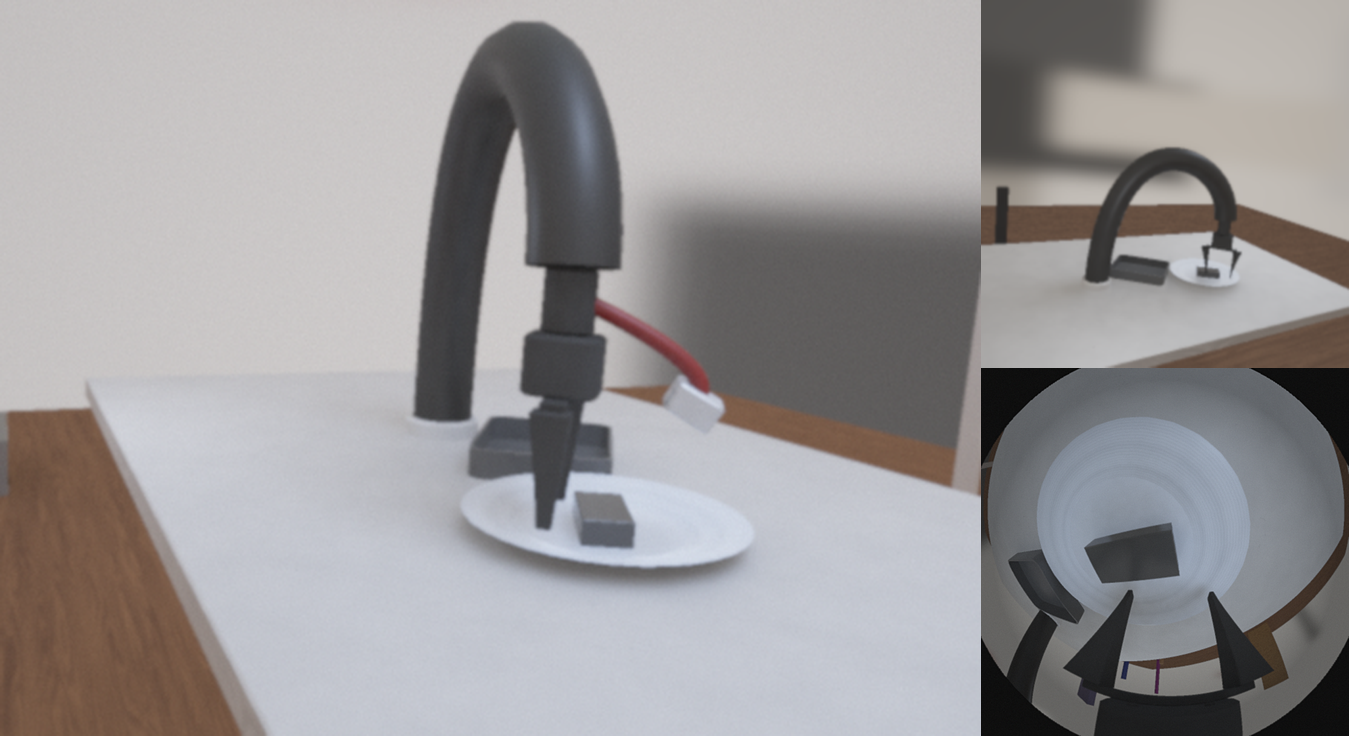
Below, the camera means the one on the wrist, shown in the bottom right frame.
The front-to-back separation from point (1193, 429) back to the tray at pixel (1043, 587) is 4.1in.
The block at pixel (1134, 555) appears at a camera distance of 3.8in.
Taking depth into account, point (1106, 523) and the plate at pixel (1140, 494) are 1.7in apart.
